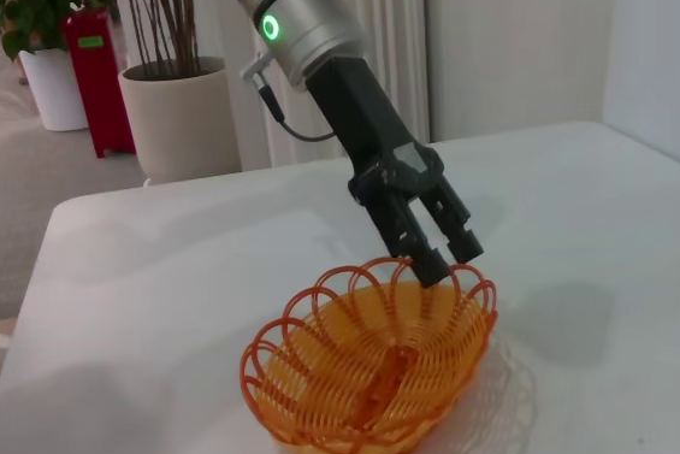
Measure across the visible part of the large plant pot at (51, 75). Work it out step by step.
Actual size: about 37.1 cm
Edge pixels: (44, 51), (64, 130)
Size in pixels = sqrt((64 - 44)^2 + (130 - 51)^2) = 81 px
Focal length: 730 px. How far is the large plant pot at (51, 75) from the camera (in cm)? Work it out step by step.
Distance from the camera = focal length * actual size / size in pixels = 730 * 37.1 / 81 = 334.4 cm
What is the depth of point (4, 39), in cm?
313.6
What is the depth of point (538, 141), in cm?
80.1
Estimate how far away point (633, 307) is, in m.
0.485
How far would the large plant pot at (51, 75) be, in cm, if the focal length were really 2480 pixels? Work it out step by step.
Distance from the camera = focal length * actual size / size in pixels = 2480 * 37.1 / 81 = 1135.9 cm
